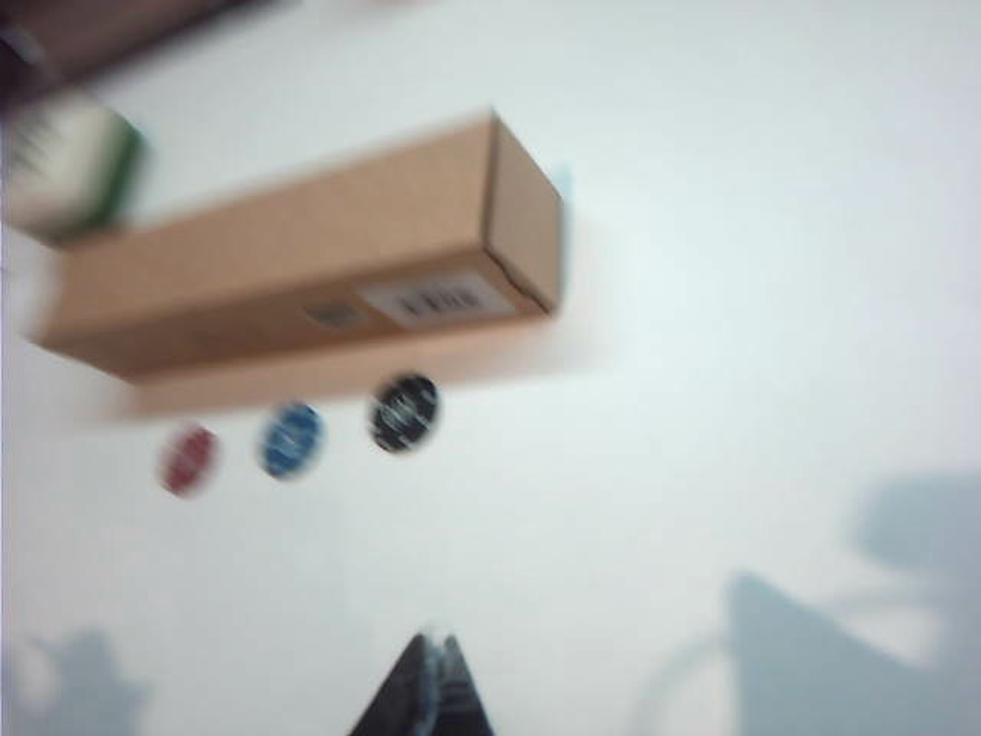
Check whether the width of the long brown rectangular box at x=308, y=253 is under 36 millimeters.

no

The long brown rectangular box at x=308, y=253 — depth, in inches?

11.6 inches

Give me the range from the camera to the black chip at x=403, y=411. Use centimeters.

32.1 centimeters

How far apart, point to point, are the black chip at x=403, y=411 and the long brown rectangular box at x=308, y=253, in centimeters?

8.2 centimeters

